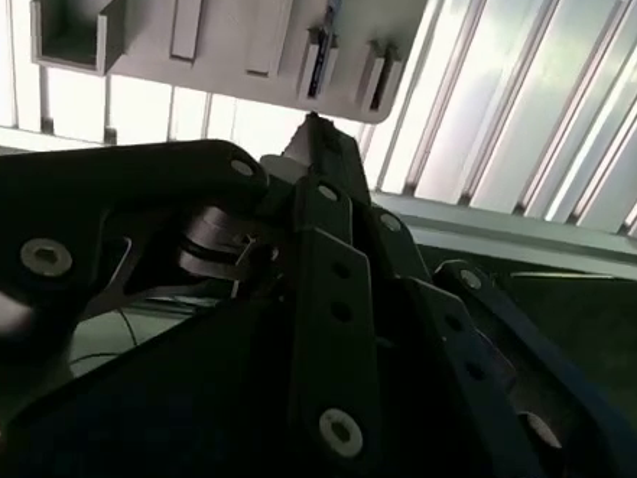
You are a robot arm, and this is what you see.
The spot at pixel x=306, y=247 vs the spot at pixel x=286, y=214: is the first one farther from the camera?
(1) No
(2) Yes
(1) No

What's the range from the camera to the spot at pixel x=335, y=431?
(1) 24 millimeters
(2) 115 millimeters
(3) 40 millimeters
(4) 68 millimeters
(4) 68 millimeters

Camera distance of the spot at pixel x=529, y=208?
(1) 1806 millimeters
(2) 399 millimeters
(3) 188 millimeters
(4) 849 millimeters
(2) 399 millimeters

